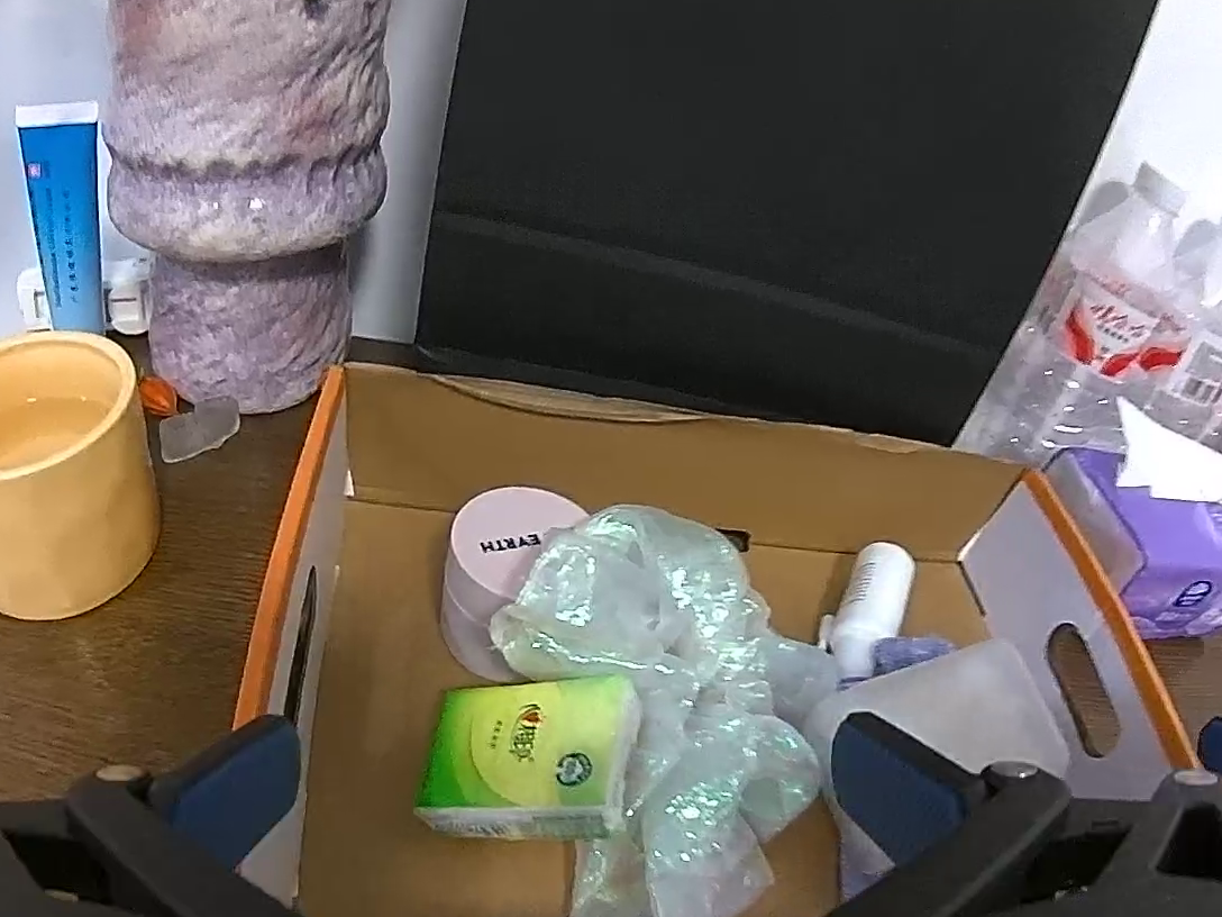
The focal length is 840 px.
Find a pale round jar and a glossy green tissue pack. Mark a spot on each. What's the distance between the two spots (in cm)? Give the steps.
Pale round jar: at (490, 565), depth ≈ 28.6 cm
Glossy green tissue pack: at (529, 754), depth ≈ 25.1 cm
Offset in the image plane ≈ 5.8 cm
Depth offset = 28.6 - 25.1 = 3.5 cm
Straight-line distance = sqrt(offset in the image plane^2 + depth offset^2) = sqrt(5.8^2 + 3.5^2) = 6.8 cm
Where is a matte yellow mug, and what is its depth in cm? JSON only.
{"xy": [36, 480], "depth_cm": 24.7}
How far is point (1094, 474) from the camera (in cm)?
40.0
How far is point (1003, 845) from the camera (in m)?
0.075
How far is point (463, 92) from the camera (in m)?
0.282
